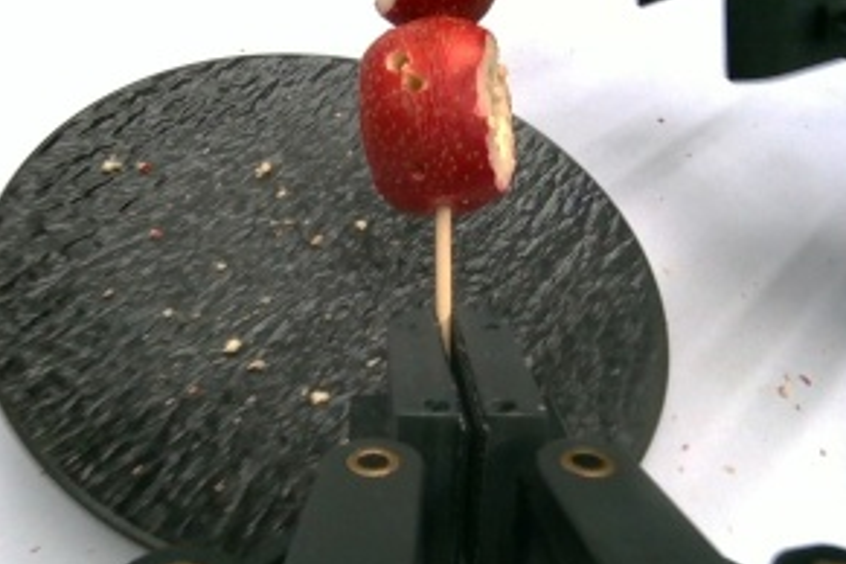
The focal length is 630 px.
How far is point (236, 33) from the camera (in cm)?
29.5
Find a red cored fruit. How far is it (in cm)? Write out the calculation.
Location: (434, 97)
Edges: (437, 18), (437, 207)
Size in pixels = 207 - 18 = 189 px
True size ≈ 2.8 cm
Distance from the camera = focal length * true size / size in pixels = 630 * 2.8 / 189 = 9.3 cm
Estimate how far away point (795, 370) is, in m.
0.233
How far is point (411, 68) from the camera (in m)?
0.091
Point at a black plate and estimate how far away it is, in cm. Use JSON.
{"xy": [161, 257], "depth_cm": 19.5}
